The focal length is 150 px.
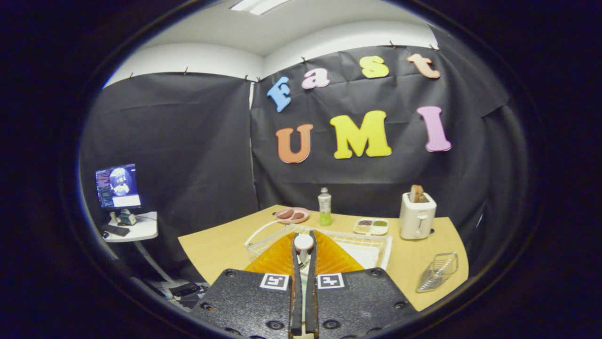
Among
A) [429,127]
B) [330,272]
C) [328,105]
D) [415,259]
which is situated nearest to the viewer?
[330,272]

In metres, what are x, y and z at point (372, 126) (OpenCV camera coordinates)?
(0.385, -0.307, 0.775)

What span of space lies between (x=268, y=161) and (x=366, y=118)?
763mm

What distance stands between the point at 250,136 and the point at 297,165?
18.92 inches

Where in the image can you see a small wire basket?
(438, 271)

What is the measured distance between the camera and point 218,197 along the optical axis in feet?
2.88

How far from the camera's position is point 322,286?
0.178 ft

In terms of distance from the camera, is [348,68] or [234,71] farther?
[234,71]

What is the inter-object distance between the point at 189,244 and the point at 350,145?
101.0 centimetres

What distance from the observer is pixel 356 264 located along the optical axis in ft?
0.25

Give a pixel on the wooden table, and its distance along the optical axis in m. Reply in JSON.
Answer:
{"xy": [216, 249], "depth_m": 0.424}

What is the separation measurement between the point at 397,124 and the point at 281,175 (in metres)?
0.86

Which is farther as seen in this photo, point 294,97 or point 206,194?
point 294,97

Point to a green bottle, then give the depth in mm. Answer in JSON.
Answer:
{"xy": [324, 207], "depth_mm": 675}

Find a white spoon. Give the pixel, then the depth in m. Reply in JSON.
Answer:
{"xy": [304, 243], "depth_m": 0.109}

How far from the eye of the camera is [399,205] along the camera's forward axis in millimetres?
713

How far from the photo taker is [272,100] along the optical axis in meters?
1.10

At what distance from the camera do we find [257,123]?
111.0cm

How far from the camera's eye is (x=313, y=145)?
957 mm

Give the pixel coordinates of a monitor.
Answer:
[117,186]

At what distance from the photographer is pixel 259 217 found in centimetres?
82.4

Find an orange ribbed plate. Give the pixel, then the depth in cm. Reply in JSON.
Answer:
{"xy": [275, 258], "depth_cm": 8.8}

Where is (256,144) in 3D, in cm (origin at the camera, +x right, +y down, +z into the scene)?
(-37.8, -25.8, 111.5)
